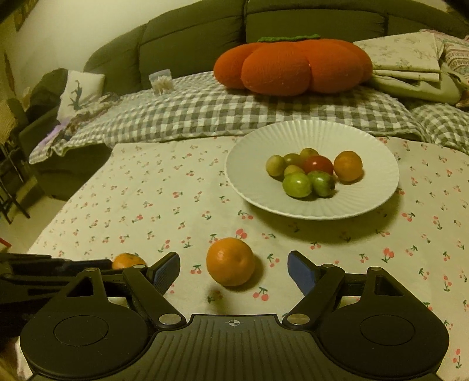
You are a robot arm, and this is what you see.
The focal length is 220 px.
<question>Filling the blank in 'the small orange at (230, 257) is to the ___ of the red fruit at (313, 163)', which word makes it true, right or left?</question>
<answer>Left.</answer>
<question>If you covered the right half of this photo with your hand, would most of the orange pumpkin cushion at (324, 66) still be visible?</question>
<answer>No.</answer>
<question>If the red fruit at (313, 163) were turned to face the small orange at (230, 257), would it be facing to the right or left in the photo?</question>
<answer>Left.</answer>
